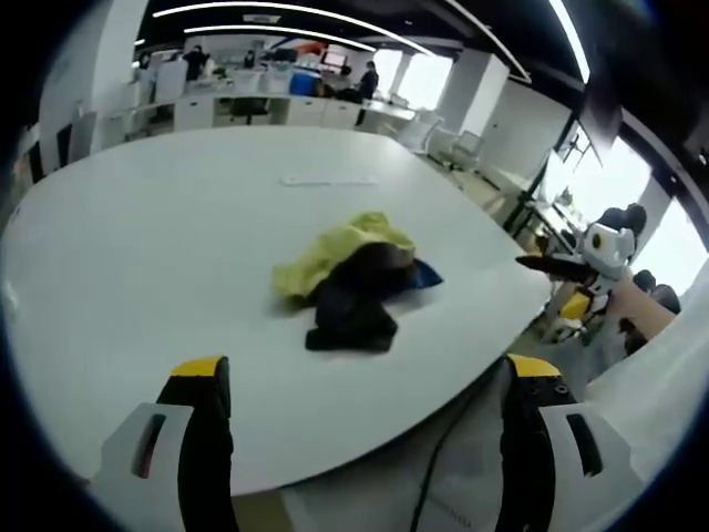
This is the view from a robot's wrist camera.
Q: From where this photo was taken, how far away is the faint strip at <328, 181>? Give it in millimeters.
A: 630
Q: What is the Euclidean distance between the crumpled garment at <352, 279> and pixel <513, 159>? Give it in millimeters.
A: 5359
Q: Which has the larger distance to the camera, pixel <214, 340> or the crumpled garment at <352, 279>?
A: crumpled garment at <352, 279>
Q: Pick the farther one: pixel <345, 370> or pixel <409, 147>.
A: pixel <409, 147>
